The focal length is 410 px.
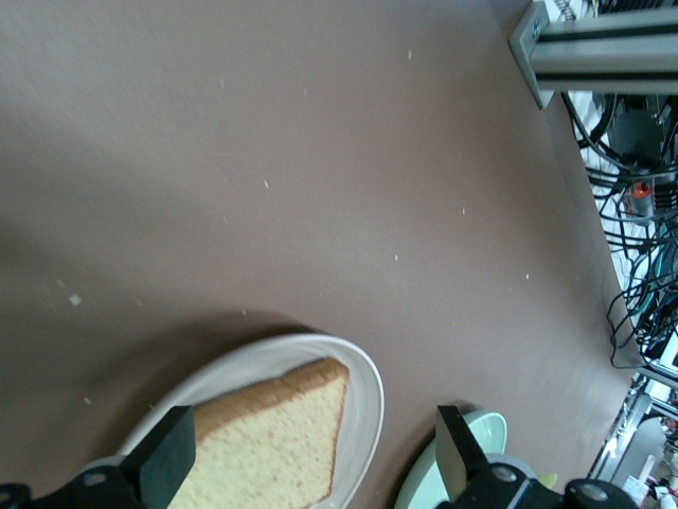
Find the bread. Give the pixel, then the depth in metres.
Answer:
(270, 445), 0.235 metres

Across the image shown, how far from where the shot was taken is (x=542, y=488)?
0.11m

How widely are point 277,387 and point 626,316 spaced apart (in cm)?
91.0

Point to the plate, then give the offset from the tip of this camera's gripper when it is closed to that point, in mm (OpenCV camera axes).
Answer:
(360, 393), offset (24, 36, 136)

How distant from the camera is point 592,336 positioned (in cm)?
75.9

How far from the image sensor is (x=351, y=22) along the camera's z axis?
0.734 feet

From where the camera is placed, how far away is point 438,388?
0.42 m

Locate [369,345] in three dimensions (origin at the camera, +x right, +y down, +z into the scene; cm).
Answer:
(2.1, 6.7, 32.1)

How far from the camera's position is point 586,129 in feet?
1.46

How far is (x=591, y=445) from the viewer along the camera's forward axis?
1117 mm

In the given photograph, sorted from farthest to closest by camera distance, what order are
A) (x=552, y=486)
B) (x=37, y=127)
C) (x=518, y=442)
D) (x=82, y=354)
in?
1. (x=552, y=486)
2. (x=518, y=442)
3. (x=82, y=354)
4. (x=37, y=127)

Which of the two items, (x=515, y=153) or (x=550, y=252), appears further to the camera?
(x=550, y=252)

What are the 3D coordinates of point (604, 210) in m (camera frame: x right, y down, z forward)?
(0.383, -0.071, 0.595)

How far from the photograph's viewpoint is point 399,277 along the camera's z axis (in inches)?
12.58

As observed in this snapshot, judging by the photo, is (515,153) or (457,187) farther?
(515,153)

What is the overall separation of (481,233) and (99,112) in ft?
1.04

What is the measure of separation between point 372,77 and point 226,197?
11.5 cm

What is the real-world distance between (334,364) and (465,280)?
178 millimetres

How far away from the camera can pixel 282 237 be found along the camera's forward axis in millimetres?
238
